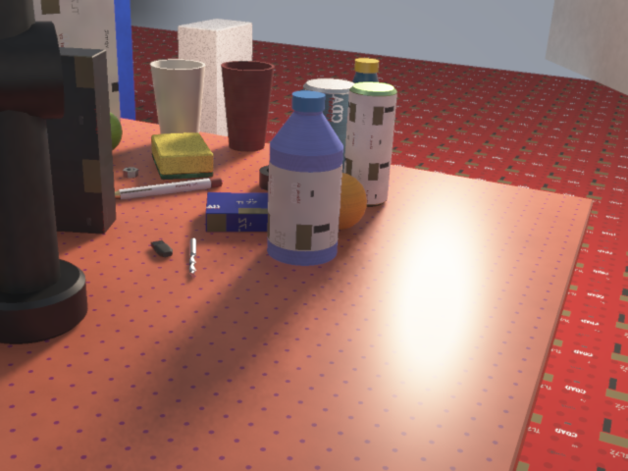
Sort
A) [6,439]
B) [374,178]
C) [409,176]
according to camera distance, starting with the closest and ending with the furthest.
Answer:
[6,439] → [374,178] → [409,176]

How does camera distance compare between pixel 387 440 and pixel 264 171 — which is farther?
pixel 264 171

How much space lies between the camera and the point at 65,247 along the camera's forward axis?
72.7cm

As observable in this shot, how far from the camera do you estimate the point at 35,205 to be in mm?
547

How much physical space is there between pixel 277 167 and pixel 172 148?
29.2 centimetres

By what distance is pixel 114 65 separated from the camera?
1.051 metres

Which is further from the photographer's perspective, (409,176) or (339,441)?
(409,176)

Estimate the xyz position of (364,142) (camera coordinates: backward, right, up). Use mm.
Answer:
(-834, 56, 103)

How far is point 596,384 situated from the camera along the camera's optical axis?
1.645m

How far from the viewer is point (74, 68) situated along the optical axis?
0.696 m

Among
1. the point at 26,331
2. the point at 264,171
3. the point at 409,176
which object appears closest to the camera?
the point at 26,331

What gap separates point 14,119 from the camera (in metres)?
0.517

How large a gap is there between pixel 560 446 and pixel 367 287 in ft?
3.088

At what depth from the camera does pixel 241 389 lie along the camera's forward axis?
52.6 centimetres

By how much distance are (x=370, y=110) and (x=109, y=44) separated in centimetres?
42.4

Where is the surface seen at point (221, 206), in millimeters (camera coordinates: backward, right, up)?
(-789, -97, 30)

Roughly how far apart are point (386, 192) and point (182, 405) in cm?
43.5

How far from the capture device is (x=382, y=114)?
823 mm

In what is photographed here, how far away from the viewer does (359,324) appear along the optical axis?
2.024 feet

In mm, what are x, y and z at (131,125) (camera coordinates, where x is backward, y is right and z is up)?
(-1145, -276, 168)

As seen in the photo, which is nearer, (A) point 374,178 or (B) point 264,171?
(A) point 374,178

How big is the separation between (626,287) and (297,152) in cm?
168.7

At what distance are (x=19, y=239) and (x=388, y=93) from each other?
0.429 m
